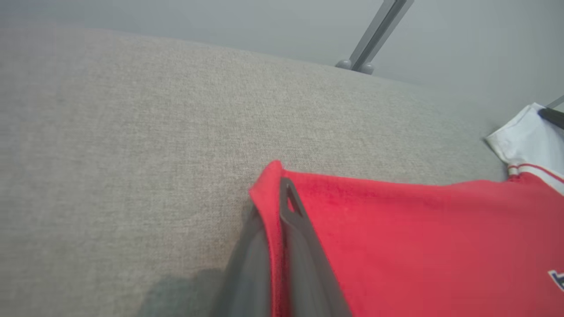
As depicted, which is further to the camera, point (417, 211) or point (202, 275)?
point (417, 211)

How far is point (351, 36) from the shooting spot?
49.7cm

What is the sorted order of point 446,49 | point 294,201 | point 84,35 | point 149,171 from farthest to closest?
point 446,49, point 84,35, point 149,171, point 294,201

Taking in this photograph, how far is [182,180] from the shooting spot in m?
0.112

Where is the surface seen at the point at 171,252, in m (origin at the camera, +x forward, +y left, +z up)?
(0.092, 0.048, -0.037)

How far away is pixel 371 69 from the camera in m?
0.596

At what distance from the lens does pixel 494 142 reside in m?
0.240

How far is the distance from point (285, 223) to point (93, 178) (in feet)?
0.310

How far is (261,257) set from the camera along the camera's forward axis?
0.065 m

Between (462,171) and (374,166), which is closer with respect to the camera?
(374,166)

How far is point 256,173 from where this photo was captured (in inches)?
5.06

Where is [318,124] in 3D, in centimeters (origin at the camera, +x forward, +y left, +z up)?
(17.3, -2.9, 3.4)

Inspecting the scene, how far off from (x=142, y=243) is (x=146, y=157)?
46 millimetres

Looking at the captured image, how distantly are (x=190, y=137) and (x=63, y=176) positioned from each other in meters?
0.061

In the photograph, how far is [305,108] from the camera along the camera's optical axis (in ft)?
0.594

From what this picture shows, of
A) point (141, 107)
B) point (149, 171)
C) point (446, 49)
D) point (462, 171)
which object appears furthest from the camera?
point (446, 49)

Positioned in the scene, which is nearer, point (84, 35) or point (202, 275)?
point (202, 275)

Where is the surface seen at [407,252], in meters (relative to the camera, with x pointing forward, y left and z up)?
(0.119, -0.071, -0.048)

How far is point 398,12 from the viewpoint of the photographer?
473 millimetres

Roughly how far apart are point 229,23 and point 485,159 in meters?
0.467

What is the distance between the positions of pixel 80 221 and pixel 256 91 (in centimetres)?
13.8

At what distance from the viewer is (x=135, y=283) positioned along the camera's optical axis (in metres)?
0.082

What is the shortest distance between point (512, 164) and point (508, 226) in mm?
122
